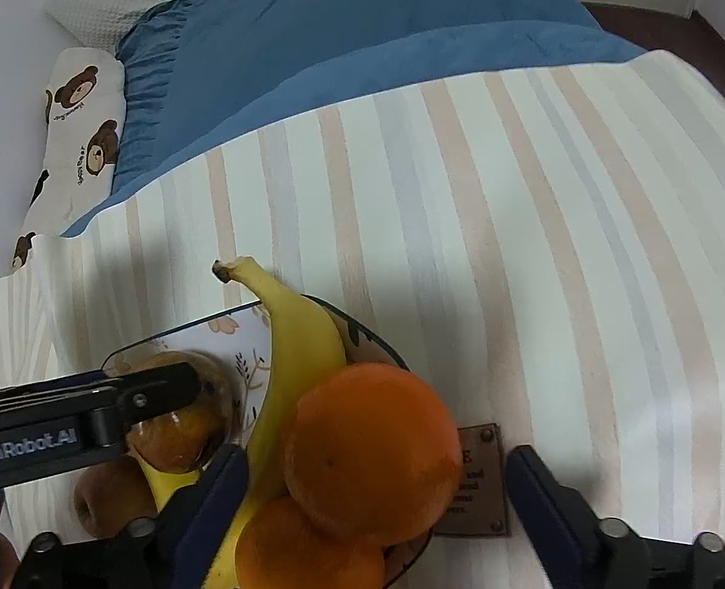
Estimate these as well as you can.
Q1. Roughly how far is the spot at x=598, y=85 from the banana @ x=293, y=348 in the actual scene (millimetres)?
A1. 204mm

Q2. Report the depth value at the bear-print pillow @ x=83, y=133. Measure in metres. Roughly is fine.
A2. 0.75m

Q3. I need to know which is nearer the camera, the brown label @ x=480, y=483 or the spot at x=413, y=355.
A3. the brown label @ x=480, y=483

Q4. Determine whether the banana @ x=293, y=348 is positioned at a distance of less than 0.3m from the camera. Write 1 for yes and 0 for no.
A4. 1

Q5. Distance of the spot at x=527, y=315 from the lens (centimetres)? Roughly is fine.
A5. 13cm

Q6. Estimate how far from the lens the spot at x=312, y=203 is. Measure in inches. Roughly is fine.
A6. 7in

